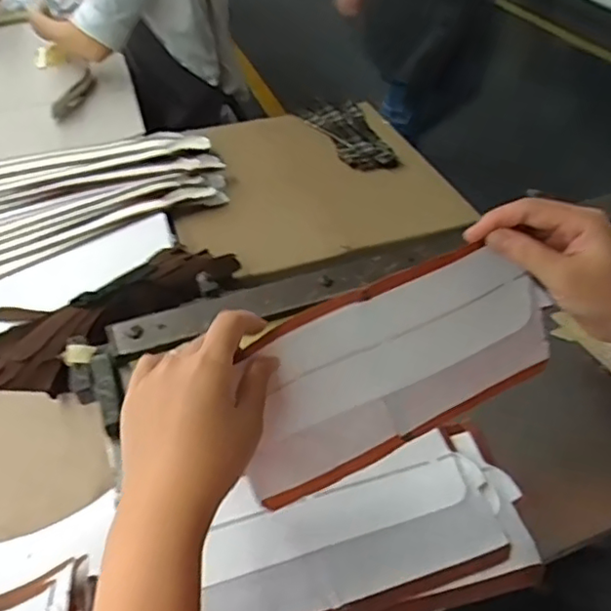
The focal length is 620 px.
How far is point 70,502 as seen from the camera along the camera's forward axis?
0.58 metres

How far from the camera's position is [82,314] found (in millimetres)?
721

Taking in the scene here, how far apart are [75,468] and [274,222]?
0.51 m

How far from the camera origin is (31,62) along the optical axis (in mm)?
1473

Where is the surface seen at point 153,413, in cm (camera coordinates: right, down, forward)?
(-7.5, 5.3, 30.6)

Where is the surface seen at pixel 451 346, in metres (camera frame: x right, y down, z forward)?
(0.097, 0.028, 0.413)

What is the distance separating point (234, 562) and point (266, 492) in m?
0.05

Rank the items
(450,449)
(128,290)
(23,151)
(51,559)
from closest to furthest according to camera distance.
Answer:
1. (450,449)
2. (51,559)
3. (128,290)
4. (23,151)

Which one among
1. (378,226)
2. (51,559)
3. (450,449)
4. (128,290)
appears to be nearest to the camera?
(450,449)

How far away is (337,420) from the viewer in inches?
16.23

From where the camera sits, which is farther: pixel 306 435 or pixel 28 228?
pixel 28 228

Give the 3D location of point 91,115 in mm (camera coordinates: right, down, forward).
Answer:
(-419, -371, 1217)

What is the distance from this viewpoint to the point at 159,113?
1.42 metres

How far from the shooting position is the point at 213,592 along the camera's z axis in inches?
15.22

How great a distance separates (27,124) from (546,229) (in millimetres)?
1118

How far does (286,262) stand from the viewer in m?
0.93

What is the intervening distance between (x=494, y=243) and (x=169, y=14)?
123.4 cm

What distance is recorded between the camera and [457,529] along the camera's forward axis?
416mm

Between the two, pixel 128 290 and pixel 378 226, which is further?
pixel 378 226

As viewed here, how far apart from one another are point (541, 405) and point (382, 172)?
599 mm

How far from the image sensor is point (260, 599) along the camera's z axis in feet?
1.26

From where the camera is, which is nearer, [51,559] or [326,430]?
[326,430]

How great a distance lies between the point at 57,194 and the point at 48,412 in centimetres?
49.1
